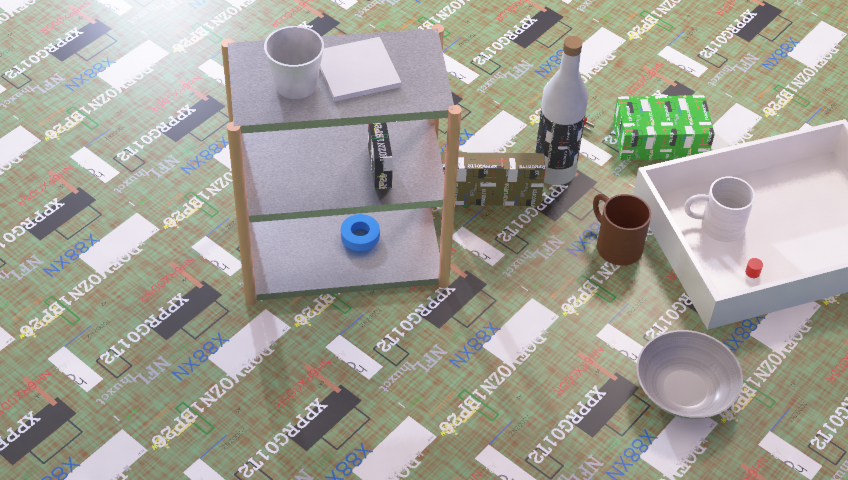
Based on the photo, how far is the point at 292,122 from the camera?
2074 mm

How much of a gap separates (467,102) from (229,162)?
1.485ft

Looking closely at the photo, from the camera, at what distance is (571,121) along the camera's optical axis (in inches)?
96.01

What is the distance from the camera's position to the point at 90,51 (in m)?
2.74

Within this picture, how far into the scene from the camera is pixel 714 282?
2424 mm

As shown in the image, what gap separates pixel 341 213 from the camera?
2.24 m

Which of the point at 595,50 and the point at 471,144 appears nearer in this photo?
the point at 471,144

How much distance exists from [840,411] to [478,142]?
0.79m

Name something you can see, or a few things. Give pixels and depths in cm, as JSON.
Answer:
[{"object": "box", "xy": [499, 178], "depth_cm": 246.9}, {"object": "mug", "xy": [622, 228], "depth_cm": 237.6}]

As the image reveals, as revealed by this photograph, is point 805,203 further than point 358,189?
Yes

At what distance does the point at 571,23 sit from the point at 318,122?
0.90 metres

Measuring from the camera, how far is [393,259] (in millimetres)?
2419

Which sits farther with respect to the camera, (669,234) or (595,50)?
(595,50)

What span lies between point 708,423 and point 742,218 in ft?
1.26

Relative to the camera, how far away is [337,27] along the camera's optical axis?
2.80 meters

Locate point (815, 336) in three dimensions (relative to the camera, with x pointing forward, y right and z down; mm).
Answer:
(2362, 634, 156)

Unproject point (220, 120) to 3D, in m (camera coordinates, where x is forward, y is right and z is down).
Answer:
(2.634, -0.367, -0.216)

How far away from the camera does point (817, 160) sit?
8.567 feet
